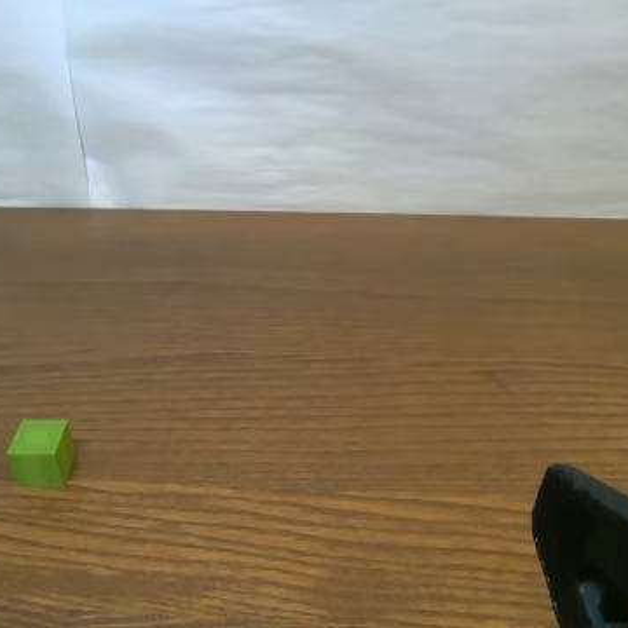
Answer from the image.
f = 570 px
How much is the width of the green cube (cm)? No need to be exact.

3 cm

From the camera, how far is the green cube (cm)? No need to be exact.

31 cm

